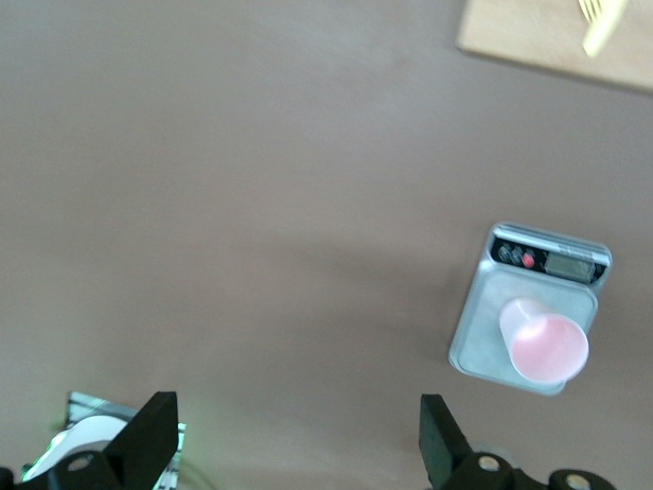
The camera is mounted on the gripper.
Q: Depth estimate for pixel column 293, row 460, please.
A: Approx. 62.7 cm.
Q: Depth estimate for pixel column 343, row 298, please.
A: Approx. 55.4 cm.
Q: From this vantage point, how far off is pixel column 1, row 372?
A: Approx. 65.5 cm.
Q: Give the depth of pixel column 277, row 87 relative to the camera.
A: Approx. 50.0 cm.
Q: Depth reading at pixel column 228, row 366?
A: Approx. 60.1 cm.
